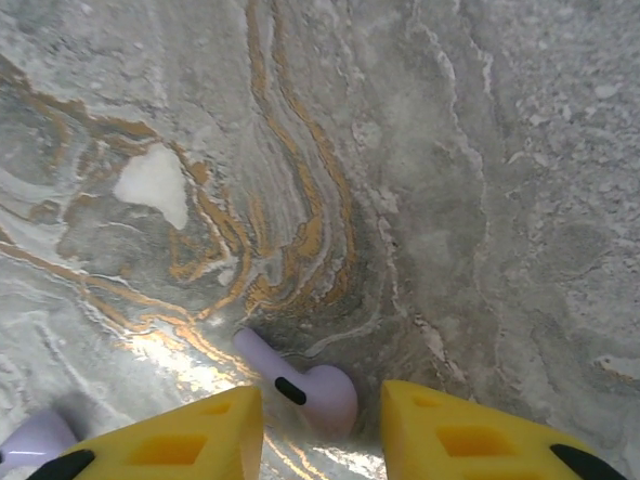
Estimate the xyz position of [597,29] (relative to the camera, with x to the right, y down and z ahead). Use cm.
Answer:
(5.6, -4.2, 8.5)

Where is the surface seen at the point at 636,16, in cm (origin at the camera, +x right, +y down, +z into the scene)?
(6.2, -4.4, 8.4)

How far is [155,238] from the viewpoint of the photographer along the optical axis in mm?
106

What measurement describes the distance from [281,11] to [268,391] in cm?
9.0

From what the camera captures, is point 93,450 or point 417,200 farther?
point 417,200

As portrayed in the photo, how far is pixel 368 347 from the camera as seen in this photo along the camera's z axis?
0.098m

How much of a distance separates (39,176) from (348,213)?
0.083 m

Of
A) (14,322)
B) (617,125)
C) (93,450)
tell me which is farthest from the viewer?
(14,322)

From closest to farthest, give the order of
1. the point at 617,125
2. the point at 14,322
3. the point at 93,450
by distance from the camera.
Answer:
the point at 93,450 → the point at 617,125 → the point at 14,322

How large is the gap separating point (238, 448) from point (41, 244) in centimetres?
8.3

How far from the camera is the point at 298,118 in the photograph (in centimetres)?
9.8

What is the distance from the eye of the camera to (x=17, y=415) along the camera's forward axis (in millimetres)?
118

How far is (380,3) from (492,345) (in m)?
0.079

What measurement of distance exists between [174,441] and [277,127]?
68 mm

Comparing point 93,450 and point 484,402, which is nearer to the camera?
point 93,450

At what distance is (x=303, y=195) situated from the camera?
9.9cm

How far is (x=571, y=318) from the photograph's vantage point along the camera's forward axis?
0.294 feet

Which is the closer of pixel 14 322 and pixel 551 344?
pixel 551 344

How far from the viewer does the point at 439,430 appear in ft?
0.229

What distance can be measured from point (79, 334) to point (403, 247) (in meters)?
0.089

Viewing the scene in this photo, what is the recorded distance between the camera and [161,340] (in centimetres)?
10.8

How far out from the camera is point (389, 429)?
8.4 cm

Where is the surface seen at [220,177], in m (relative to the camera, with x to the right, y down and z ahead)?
(-0.024, -0.015, 0.102)
